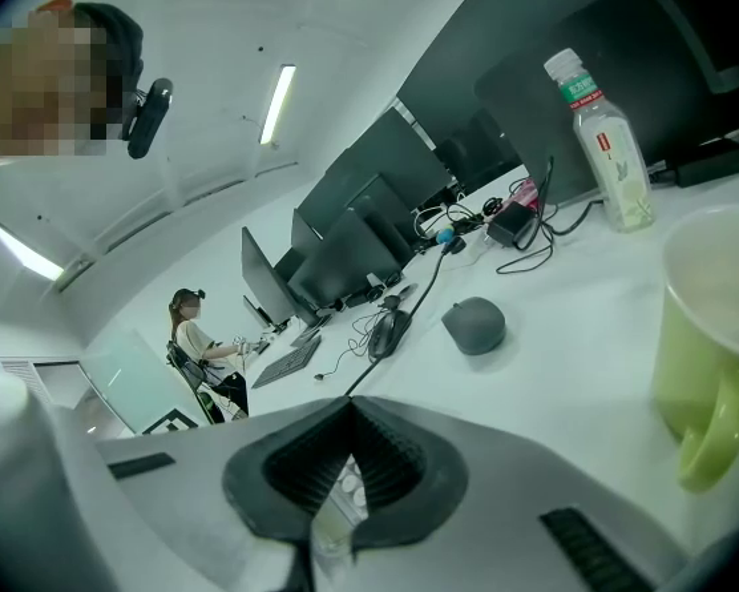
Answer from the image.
What's the depth of the spot at pixel 299,194 in this frame, in meters? Number only.
=> 3.4
What's the depth of the spot at pixel 384,303 in this frame, in meters? Number only.
=> 0.4
What's the depth of the spot at pixel 227,262 in this frame, in meters? Number only.
=> 2.5
What's the depth of the spot at pixel 215,156 in this frame, in meters? Number only.
=> 2.2
What's the depth of the spot at pixel 287,257 in this frame, in meters? Number only.
=> 1.5
What's the depth of the spot at pixel 503,270 in this frame, in meters? Number only.
=> 0.3
What depth would a depth sensor at the camera report for the spot at pixel 239,154, in meters? Number only.
=> 2.5
